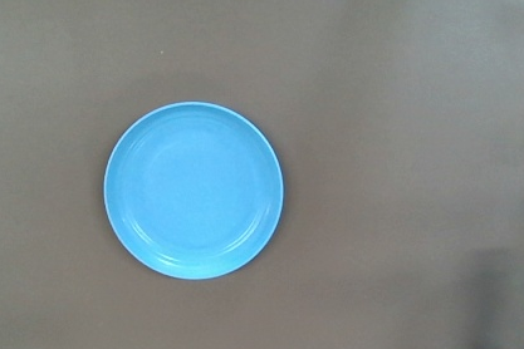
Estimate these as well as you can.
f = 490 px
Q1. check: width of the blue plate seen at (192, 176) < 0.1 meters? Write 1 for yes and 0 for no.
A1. 0

